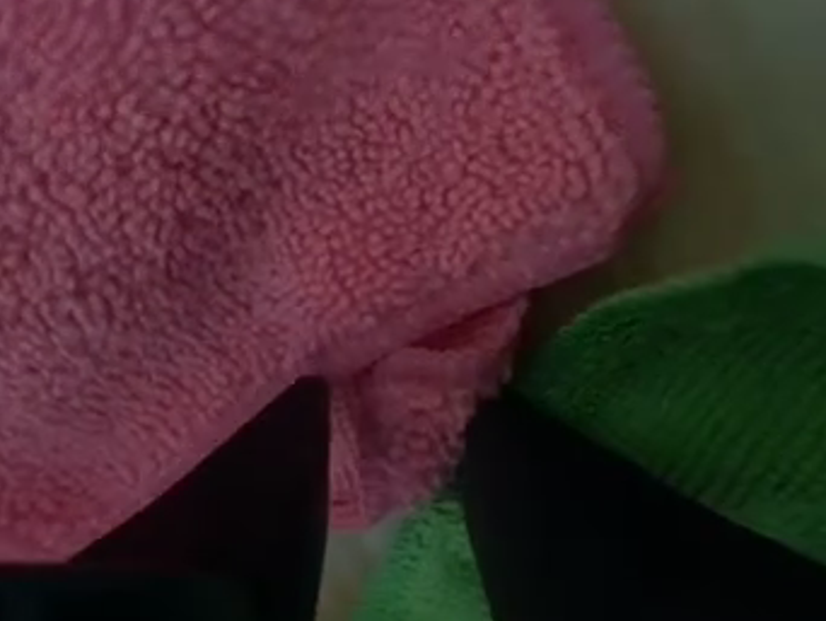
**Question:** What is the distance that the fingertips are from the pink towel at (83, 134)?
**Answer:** 58 mm

